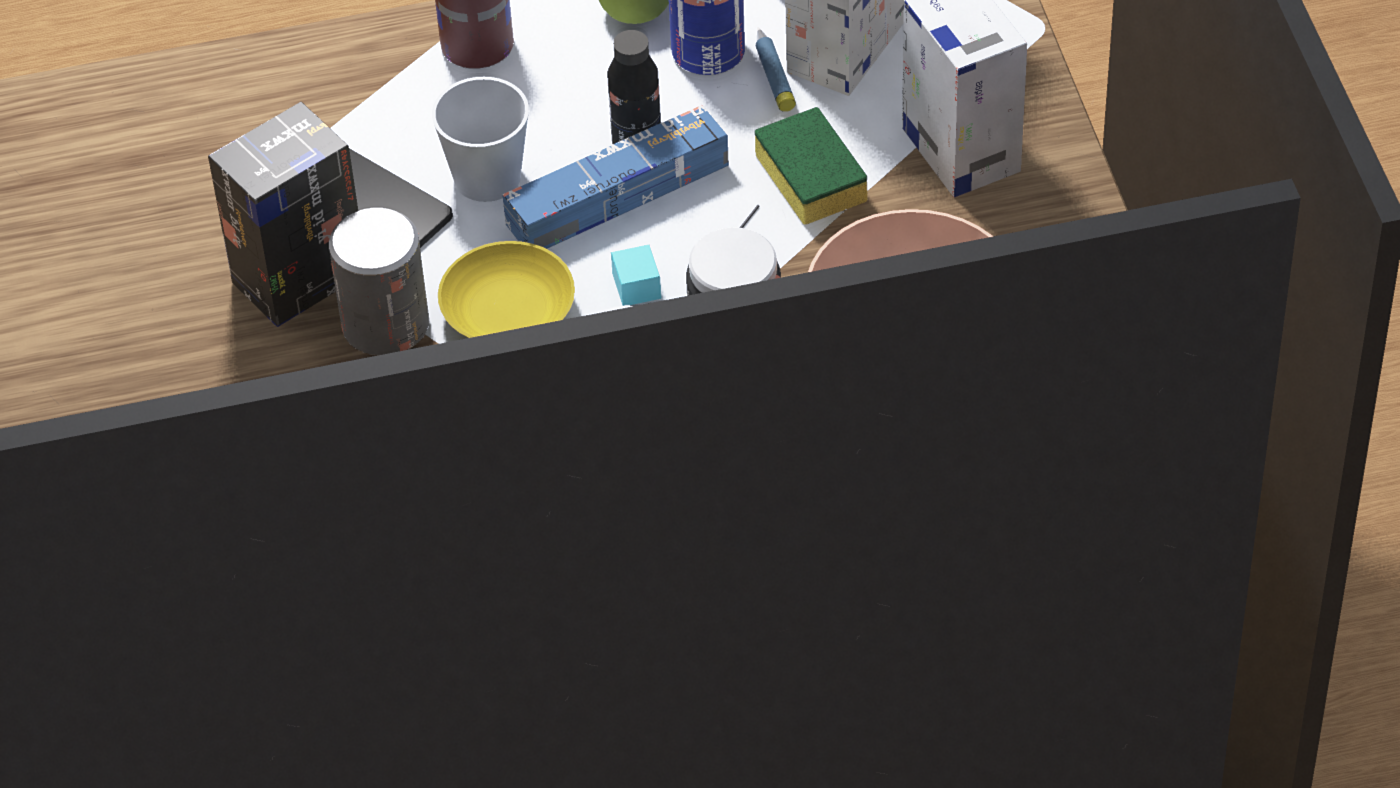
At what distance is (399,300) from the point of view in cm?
309.8

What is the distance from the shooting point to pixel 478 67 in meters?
3.355

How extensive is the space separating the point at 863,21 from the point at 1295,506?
580 millimetres

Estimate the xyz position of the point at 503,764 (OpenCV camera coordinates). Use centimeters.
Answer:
(-16.0, 30.2, 306.7)

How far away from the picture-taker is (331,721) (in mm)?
2969

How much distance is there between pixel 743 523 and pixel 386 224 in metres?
0.426

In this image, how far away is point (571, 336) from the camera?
2.691m

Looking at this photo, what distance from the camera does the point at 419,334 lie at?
3147 mm

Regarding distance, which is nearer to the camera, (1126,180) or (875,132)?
(875,132)

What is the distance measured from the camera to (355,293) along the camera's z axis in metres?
3.089

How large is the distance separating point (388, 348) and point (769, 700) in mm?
432

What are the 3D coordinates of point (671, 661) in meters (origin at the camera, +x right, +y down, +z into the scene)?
(-0.023, 0.214, 3.012)

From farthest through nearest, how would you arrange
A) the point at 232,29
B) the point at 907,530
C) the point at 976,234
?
the point at 232,29
the point at 976,234
the point at 907,530

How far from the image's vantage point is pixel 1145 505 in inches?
118.07

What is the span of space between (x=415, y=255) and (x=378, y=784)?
432mm

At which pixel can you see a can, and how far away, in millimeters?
(379,281), 3073 millimeters

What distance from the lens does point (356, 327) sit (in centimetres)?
312.5

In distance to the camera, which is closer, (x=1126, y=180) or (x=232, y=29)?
(x=1126, y=180)
